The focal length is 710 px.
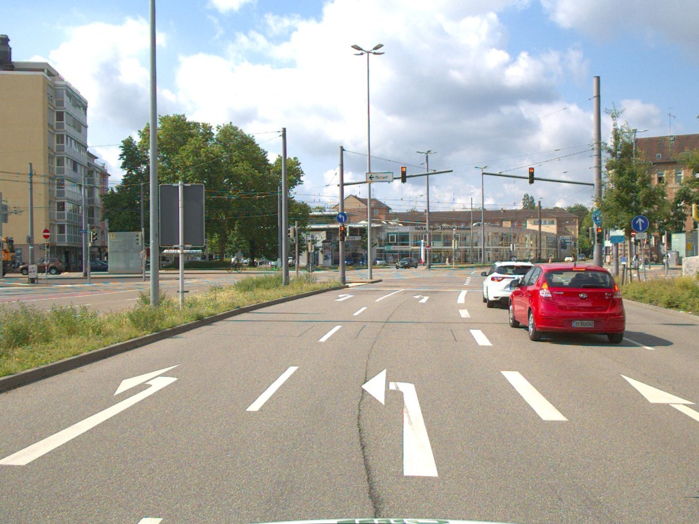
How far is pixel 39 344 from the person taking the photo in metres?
11.4

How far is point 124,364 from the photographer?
9939mm

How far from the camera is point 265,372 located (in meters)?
9.45

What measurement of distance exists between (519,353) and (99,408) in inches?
272

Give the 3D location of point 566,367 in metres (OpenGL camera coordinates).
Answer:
(3.11, -1.44, -10.07)

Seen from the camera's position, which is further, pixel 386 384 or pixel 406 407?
pixel 386 384

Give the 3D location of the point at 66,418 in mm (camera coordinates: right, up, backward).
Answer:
(-2642, -1395, -6606)

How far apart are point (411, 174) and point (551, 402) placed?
3146cm

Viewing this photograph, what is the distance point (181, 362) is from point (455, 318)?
30.3 feet

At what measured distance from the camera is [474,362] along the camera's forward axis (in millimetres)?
10604

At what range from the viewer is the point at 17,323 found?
1147 cm

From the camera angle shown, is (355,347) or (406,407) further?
(355,347)

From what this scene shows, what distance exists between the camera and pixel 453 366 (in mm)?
10138

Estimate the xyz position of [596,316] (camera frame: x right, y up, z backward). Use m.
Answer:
(4.54, -0.95, -12.93)

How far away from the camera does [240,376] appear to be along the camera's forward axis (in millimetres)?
9059

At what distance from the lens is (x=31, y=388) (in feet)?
26.6

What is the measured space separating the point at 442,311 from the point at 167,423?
14313mm

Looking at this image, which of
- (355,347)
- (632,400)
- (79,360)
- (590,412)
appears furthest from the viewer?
(355,347)

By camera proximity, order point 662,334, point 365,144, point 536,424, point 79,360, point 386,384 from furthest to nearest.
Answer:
1. point 365,144
2. point 662,334
3. point 79,360
4. point 386,384
5. point 536,424

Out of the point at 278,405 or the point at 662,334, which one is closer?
the point at 278,405

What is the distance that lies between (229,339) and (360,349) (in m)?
2.68

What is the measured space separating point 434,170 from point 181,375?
30.8 m

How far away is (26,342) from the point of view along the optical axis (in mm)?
11657
